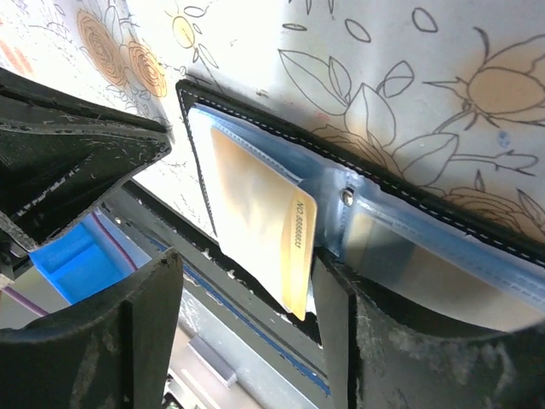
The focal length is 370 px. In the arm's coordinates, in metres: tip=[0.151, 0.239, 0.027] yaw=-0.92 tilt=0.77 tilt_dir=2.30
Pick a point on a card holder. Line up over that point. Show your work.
Card holder: pixel (481, 234)
Going straight down, the gripper lands at: (264, 237)
Error right in the image ≈ 0.060 m
Error up in the image ≈ 0.055 m
Image right, in the arm's axes = (cos(yaw), sin(yaw)) = (cos(-0.92), sin(-0.92)) = (0.606, -0.796)
Image up, in the arm's axes = (-sin(yaw), cos(yaw)) = (0.796, 0.606)
Move = error right × image right + error up × image up = 0.060 × (0.606, -0.796) + 0.055 × (0.796, 0.606) = (0.080, -0.014) m
Target = tip + move = (0.151, 0.239) + (0.080, -0.014) = (0.231, 0.225) m
Length of the move = √(0.080² + (-0.014)²) = 0.081 m
Lined up already (within 0.02 m)? 0.081 ≥ 0.02, so no
